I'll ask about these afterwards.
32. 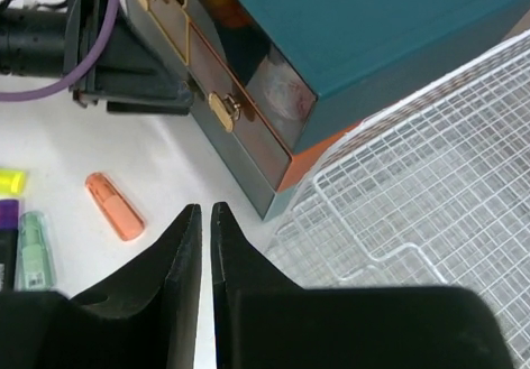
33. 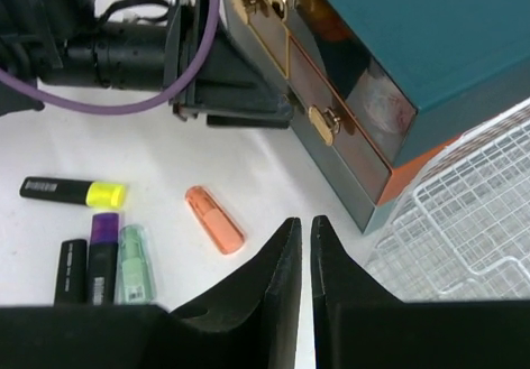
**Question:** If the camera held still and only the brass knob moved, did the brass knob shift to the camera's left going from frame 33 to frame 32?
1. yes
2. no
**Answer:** 1. yes

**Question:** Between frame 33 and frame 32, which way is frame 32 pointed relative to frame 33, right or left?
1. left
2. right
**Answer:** 2. right

